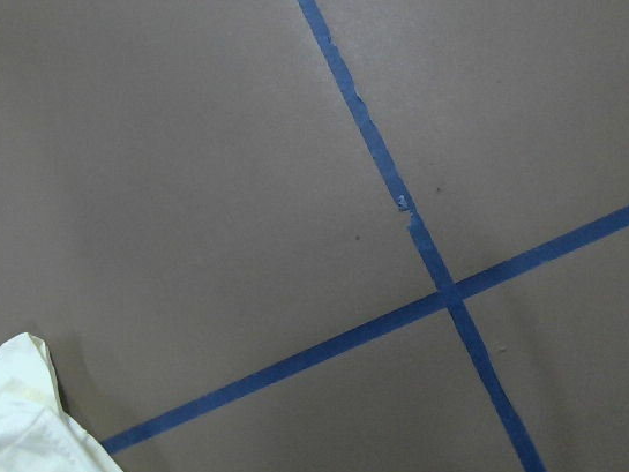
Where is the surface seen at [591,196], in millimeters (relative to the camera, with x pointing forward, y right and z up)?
(297, 152, 22)

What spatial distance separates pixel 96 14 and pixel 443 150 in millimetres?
260

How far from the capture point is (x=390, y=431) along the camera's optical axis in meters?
0.298

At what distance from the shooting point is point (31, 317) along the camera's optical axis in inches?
13.53

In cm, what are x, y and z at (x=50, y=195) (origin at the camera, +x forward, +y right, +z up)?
(35.5, -17.8, 2.7)

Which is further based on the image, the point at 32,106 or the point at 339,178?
the point at 32,106

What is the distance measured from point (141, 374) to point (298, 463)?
0.354ft

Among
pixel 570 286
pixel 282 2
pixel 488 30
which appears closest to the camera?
pixel 570 286

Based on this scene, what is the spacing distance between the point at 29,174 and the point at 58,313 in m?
0.099

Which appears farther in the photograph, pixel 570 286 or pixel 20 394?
pixel 20 394

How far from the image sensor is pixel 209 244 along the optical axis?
331 millimetres

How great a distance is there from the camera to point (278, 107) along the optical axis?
0.336m

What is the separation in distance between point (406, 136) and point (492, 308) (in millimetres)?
110

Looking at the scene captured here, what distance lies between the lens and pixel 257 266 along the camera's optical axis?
324mm

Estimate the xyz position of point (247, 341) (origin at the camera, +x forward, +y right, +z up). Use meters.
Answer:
(0.318, -0.040, -0.062)

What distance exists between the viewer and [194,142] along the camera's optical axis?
34.3cm

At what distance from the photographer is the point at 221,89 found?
13.57 inches

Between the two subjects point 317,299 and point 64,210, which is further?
point 64,210

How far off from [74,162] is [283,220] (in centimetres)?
15.2

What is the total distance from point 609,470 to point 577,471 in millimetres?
15

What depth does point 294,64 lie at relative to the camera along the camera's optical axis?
1.110ft

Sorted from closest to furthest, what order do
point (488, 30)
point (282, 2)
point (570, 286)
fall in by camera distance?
point (570, 286), point (488, 30), point (282, 2)

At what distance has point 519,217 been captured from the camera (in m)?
0.302
